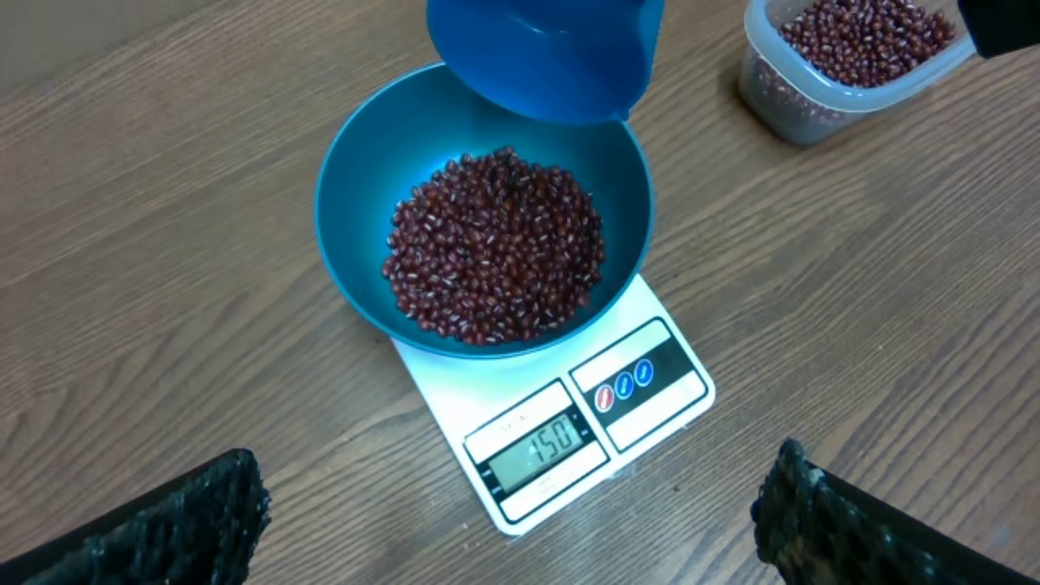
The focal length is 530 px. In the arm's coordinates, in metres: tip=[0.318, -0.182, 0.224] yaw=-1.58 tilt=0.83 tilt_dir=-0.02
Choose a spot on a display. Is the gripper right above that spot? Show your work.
Display: at (540, 449)
Spot straight below the gripper: (514, 494)
Offset right in the picture ≈ 0.015 m
Offset up in the picture ≈ 0.024 m
Picture right, in the arm's axes = (cos(yaw), sin(yaw)) = (cos(-1.58), sin(-1.58)) = (-0.009, -1.000)
Picture up, in the arm's axes = (-sin(yaw), cos(yaw)) = (1.000, -0.009)
Move = offset right × picture right + offset up × picture up = 0.015 × (-0.009, -1.000) + 0.024 × (1.000, -0.009) = (0.024, -0.015) m
Target = tip + move = (0.318, -0.182) + (0.024, -0.015) = (0.342, -0.197) m
Length of the move = √(0.024² + (-0.015)²) = 0.028 m
Lined up (within 0.02 m)? 0.028 ≥ 0.02, so no
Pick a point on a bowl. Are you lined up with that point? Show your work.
Bowl: at (424, 122)
Spot straight below the gripper: (514, 494)
Offset right in the picture ≈ -0.057 m
Offset up in the picture ≈ 0.203 m
Picture right, in the arm's axes = (cos(yaw), sin(yaw)) = (cos(-1.58), sin(-1.58)) = (-0.009, -1.000)
Picture up, in the arm's axes = (-sin(yaw), cos(yaw)) = (1.000, -0.009)
Move = offset right × picture right + offset up × picture up = -0.057 × (-0.009, -1.000) + 0.203 × (1.000, -0.009) = (0.204, 0.055) m
Target = tip + move = (0.318, -0.182) + (0.204, 0.055) = (0.522, -0.127) m
Length of the move = √(0.204² + 0.055²) = 0.211 m
Lined up (within 0.02 m)? 0.211 ≥ 0.02, so no
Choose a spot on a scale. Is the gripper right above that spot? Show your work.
Scale: at (550, 415)
Spot straight below the gripper: (514, 494)
Offset right in the picture ≈ 0.021 m
Offset up in the picture ≈ 0.043 m
Picture right, in the arm's axes = (cos(yaw), sin(yaw)) = (cos(-1.58), sin(-1.58)) = (-0.009, -1.000)
Picture up, in the arm's axes = (-sin(yaw), cos(yaw)) = (1.000, -0.009)
Move = offset right × picture right + offset up × picture up = 0.021 × (-0.009, -1.000) + 0.043 × (1.000, -0.009) = (0.043, -0.021) m
Target = tip + move = (0.318, -0.182) + (0.043, -0.021) = (0.361, -0.203) m
Length of the move = √(0.043² + (-0.021)²) = 0.048 m
Lined up (within 0.02 m)? 0.048 ≥ 0.02, so no
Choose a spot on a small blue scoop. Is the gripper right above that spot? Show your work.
Small blue scoop: at (550, 56)
Spot straight below the gripper: (514, 494)
Offset right in the picture ≈ 0.013 m
Offset up in the picture ≈ 0.184 m
Picture right, in the arm's axes = (cos(yaw), sin(yaw)) = (cos(-1.58), sin(-1.58)) = (-0.009, -1.000)
Picture up, in the arm's axes = (-sin(yaw), cos(yaw)) = (1.000, -0.009)
Move = offset right × picture right + offset up × picture up = 0.013 × (-0.009, -1.000) + 0.184 × (1.000, -0.009) = (0.184, -0.015) m
Target = tip + move = (0.318, -0.182) + (0.184, -0.015) = (0.502, -0.197) m
Length of the move = √(0.184² + (-0.015)²) = 0.185 m
Lined up (within 0.02 m)? 0.185 ≥ 0.02, so no
